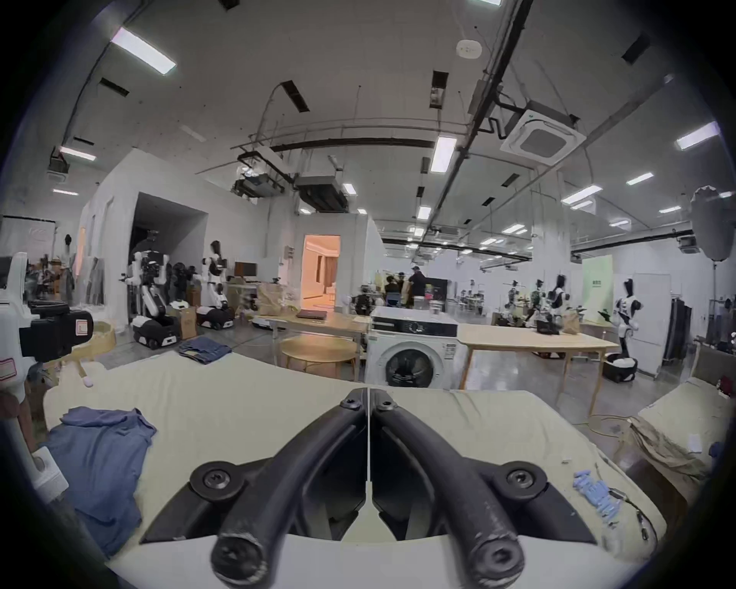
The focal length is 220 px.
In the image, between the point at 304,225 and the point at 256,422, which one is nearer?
the point at 256,422

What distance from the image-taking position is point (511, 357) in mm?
3279

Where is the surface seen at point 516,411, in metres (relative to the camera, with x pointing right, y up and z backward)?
(0.633, -0.500, -0.703)

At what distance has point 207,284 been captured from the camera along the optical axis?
3.188 meters

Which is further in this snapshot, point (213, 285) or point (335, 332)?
point (213, 285)

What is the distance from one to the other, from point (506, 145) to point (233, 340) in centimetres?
503.6

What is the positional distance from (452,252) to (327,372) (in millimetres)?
6830

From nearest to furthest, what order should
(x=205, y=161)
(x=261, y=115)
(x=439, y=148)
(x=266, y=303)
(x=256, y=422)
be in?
(x=256, y=422) < (x=266, y=303) < (x=439, y=148) < (x=261, y=115) < (x=205, y=161)

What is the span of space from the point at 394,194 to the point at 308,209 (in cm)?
356.1

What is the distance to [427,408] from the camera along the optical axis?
2.593 ft

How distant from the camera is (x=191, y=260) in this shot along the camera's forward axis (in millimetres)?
3987

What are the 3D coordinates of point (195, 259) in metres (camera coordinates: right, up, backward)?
(-3.998, 0.826, -3.981)

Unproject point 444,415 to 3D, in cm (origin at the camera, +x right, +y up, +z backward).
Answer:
(29.4, -46.8, -72.7)

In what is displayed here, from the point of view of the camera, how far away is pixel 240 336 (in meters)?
3.075

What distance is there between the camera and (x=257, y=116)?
3.976m

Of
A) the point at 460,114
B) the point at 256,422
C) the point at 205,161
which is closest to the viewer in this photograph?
the point at 256,422

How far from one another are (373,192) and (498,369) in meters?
7.631

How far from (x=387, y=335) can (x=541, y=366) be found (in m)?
3.159

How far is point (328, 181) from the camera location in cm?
484.1

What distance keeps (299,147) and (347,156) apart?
3.190 m

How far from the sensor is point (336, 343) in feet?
6.873

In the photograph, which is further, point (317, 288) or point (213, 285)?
point (317, 288)

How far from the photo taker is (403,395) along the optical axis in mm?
905
